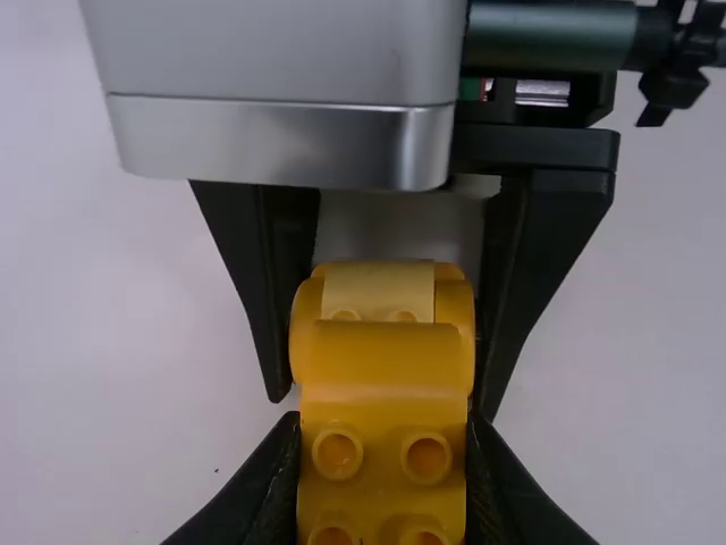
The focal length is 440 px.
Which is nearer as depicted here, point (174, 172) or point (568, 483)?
point (174, 172)

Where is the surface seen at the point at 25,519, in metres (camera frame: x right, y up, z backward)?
(-0.127, -0.089, -0.161)

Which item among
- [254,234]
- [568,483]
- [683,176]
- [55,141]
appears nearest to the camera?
[254,234]

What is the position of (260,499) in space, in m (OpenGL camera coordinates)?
(-0.016, -0.031, -0.062)

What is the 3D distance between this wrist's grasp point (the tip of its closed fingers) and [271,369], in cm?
5.1

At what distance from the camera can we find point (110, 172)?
195 millimetres

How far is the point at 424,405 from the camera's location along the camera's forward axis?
0.275ft

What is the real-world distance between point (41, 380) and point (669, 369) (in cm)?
23.3

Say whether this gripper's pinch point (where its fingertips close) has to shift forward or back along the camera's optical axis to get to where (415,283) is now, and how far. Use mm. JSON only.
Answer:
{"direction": "forward", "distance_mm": 22}

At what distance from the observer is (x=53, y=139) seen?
20.4 cm

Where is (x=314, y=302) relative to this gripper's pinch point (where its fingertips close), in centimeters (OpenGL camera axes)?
(-1.6, 2.8, -2.5)

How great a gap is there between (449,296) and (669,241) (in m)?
0.10

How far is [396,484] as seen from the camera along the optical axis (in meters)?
0.08

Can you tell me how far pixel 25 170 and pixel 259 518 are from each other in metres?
0.22

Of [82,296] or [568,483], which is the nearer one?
[568,483]

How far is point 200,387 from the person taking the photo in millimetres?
165

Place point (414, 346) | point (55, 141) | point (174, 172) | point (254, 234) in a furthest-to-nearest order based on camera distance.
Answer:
point (55, 141) > point (254, 234) > point (414, 346) > point (174, 172)

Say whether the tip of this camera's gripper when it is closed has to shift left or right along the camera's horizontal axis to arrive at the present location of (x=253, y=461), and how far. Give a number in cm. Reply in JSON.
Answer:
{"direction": "left", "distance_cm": 1.9}

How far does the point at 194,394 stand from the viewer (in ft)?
0.54

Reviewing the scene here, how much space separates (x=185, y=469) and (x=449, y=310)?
0.11 m

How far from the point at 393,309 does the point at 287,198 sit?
4.8 cm

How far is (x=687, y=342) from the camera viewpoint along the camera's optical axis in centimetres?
14.8

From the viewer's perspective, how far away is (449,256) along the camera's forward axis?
165 millimetres

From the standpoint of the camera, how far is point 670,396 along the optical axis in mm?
145

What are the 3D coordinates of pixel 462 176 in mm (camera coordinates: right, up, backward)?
(35, 39, -173)

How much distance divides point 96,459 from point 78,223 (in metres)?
0.10

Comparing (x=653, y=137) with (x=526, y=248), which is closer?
(x=526, y=248)
